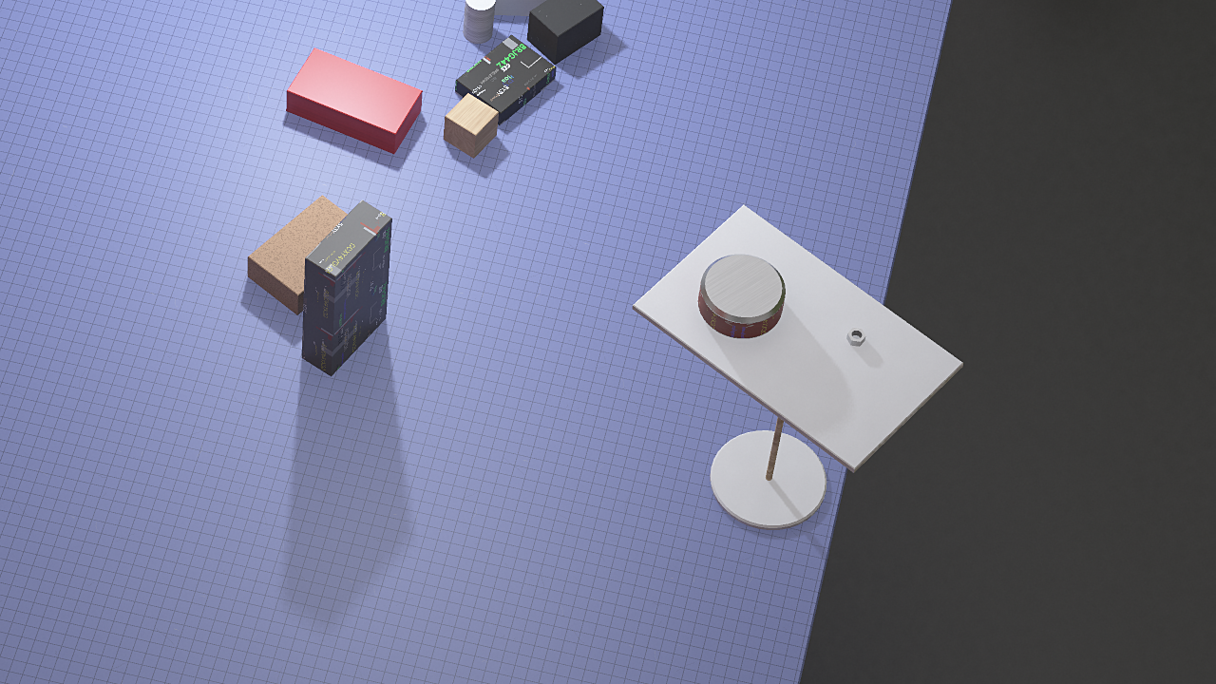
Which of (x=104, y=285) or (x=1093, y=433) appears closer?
(x=104, y=285)

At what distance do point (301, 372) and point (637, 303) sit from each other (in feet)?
1.431

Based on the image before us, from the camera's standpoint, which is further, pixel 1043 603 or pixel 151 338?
pixel 1043 603

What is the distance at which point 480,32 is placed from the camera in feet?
15.096

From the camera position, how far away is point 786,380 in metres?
4.052

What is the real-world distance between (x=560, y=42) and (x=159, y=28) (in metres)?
0.451

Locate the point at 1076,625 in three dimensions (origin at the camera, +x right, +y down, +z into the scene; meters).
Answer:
(0.593, 0.359, 5.190)

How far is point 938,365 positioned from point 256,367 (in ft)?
2.446

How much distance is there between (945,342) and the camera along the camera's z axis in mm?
5431

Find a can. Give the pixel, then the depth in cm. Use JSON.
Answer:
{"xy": [741, 296], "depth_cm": 406.4}

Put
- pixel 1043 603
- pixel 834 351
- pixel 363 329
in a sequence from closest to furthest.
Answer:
pixel 834 351
pixel 363 329
pixel 1043 603

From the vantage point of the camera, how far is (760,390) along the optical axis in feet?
13.263

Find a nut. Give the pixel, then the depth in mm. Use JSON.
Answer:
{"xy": [856, 332], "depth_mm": 4088}

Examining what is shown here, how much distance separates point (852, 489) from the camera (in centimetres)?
528.3

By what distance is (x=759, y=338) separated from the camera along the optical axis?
4.079 meters

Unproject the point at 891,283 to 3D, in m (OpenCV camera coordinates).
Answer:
(0.379, -0.078, 5.480)

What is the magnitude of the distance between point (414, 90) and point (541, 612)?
0.662 meters

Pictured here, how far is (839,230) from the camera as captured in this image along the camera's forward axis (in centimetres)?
450.5

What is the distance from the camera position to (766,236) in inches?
163.56
